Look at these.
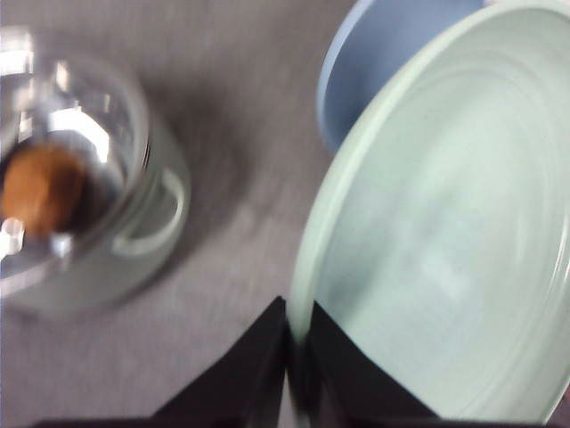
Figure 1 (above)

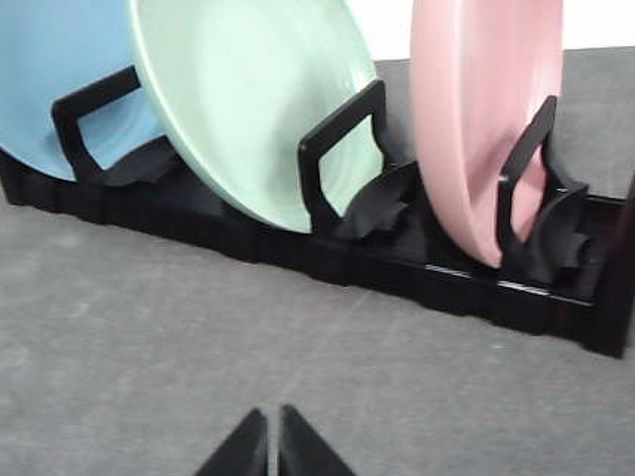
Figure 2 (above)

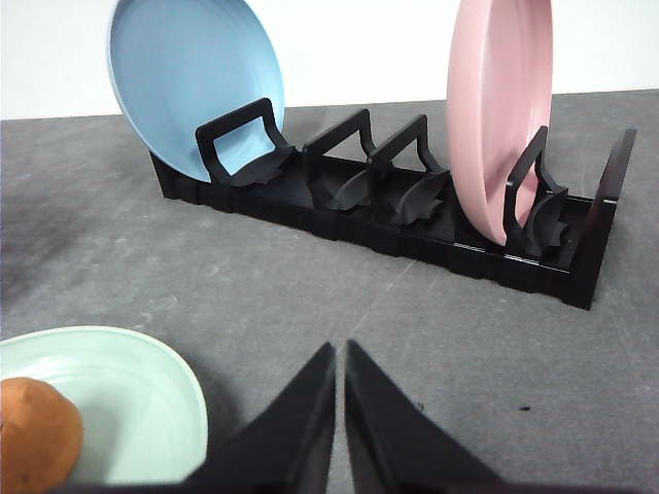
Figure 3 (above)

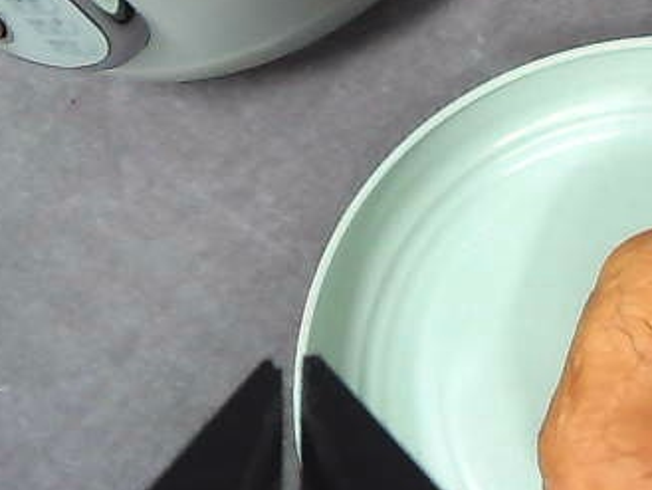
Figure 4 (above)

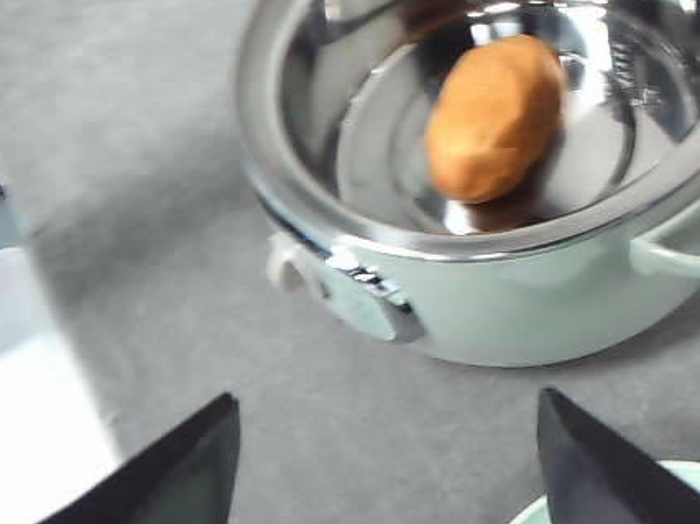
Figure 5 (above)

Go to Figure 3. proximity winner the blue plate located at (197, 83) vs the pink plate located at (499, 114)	The pink plate
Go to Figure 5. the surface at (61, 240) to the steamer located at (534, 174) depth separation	14.1 centimetres
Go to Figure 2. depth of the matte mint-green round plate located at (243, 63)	40.5 centimetres
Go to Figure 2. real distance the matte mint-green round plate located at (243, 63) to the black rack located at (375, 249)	13.8 centimetres
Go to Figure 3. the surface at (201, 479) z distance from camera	6.8 centimetres
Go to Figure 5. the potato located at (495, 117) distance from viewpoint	34.0 centimetres
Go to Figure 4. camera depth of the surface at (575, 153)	28.1 centimetres
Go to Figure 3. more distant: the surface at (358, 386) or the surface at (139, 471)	The surface at (139, 471)
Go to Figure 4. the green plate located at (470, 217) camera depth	28.7 centimetres
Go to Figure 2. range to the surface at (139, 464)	26.3 centimetres
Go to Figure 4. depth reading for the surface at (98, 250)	34.2 centimetres
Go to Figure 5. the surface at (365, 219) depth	29.9 centimetres
